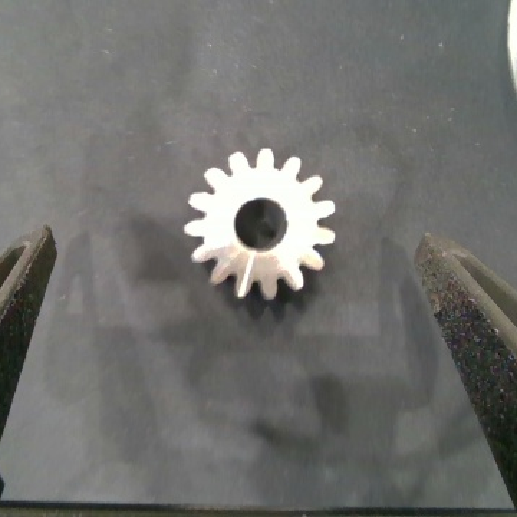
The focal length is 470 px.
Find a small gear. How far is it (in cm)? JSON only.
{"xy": [259, 229], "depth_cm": 15.6}
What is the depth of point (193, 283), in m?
0.161
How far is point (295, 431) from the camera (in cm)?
16.4
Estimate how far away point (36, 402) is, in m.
0.165
